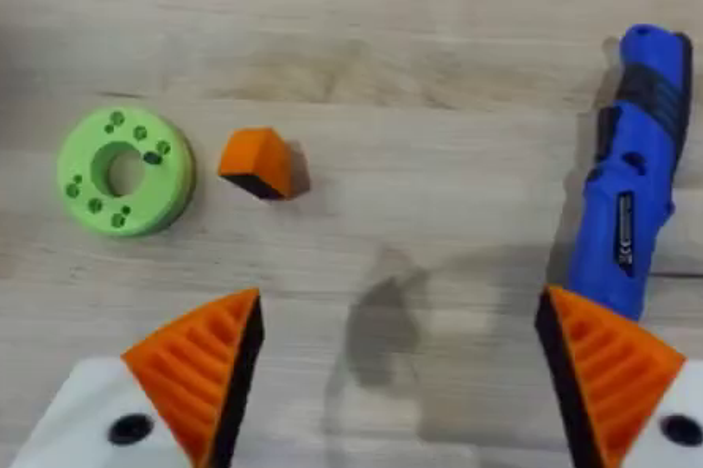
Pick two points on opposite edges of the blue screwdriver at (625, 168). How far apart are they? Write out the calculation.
Physical size: about 4.7 cm
Opposite edges: (594, 162), (672, 179)
Size in the image = sqrt((672 - 594)^2 + (179 - 162)^2) = 80 px
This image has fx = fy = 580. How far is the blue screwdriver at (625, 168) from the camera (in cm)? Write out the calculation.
Distance = focal length * physical size / size in the image = 580 * 4.7 / 80 = 34.1 cm
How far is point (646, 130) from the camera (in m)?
0.352
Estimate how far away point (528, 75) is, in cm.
39.5
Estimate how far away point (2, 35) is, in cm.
42.0
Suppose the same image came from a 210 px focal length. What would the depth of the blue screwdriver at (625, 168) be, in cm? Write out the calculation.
Distance = focal length * physical size / size in the image = 210 * 4.7 / 80 = 12.3 cm
